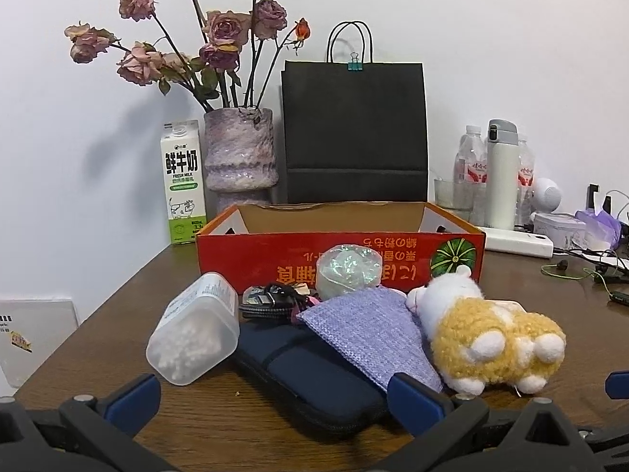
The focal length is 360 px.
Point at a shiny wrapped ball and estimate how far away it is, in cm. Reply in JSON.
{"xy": [348, 267], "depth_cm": 31.6}
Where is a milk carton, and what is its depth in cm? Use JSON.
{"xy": [181, 183], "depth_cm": 62.4}
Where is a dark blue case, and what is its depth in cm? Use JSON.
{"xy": [307, 379], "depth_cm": 20.4}
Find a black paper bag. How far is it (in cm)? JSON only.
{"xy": [355, 130], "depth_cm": 57.2}
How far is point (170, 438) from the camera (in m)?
0.202
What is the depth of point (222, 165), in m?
0.586
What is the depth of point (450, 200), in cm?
60.2
